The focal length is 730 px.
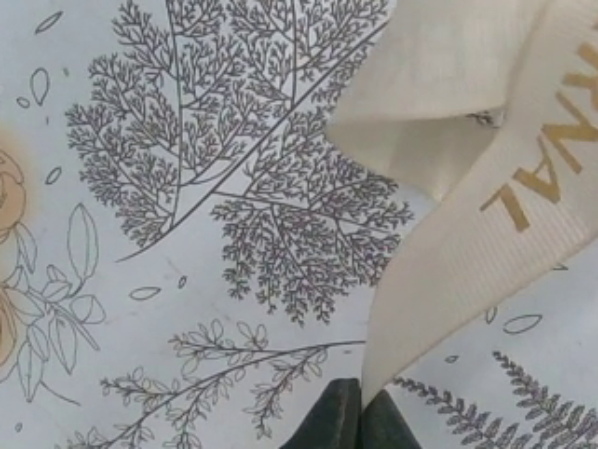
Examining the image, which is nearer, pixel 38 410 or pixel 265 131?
pixel 265 131

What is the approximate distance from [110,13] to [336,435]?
0.12m

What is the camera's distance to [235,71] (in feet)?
0.58

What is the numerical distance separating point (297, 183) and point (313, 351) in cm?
4.5

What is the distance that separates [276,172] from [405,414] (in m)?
0.07

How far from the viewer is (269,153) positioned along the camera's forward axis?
181 millimetres

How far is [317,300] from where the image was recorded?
188 millimetres

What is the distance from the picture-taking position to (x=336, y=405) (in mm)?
125

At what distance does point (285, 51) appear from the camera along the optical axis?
0.570 ft

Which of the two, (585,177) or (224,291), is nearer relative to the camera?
(585,177)

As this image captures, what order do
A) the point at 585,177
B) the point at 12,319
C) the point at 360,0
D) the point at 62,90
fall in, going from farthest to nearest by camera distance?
the point at 12,319
the point at 62,90
the point at 360,0
the point at 585,177

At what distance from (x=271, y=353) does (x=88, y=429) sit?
6.3 centimetres

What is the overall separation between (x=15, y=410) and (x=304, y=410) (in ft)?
0.28

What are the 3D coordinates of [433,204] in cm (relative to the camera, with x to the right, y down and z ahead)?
(3.2, -0.5, 17.5)

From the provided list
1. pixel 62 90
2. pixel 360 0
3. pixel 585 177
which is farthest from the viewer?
pixel 62 90

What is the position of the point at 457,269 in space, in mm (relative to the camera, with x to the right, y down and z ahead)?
(26, 7, 117)

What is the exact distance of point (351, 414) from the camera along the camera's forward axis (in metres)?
0.12

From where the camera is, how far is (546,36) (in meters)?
0.10

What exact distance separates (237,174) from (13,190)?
0.06 meters

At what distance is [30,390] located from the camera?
21.4cm

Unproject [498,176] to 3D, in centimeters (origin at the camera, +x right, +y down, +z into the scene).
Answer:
(3.1, -0.7, 11.2)

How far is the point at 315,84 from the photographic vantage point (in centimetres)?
17.4
